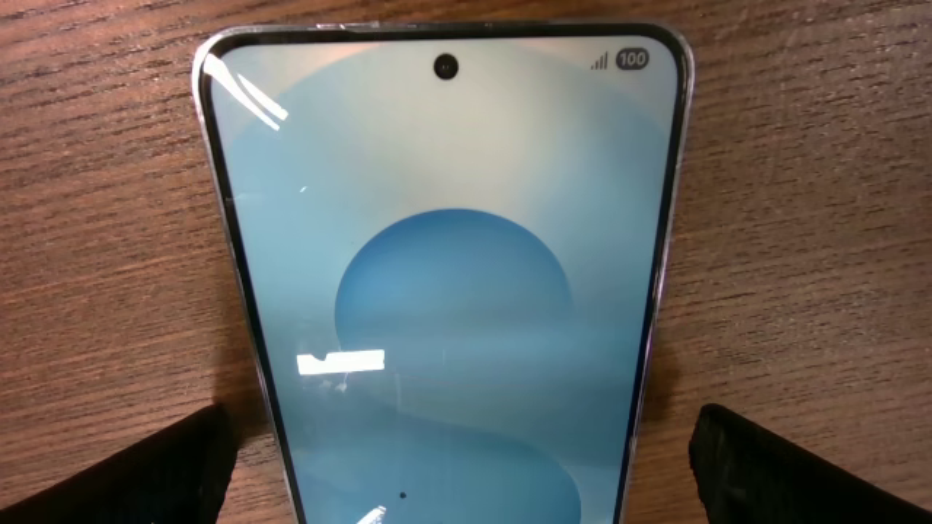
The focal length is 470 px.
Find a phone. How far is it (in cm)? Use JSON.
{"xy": [444, 155], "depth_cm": 7.5}
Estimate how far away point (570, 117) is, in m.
0.075
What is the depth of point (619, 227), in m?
0.084
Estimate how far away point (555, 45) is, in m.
0.071
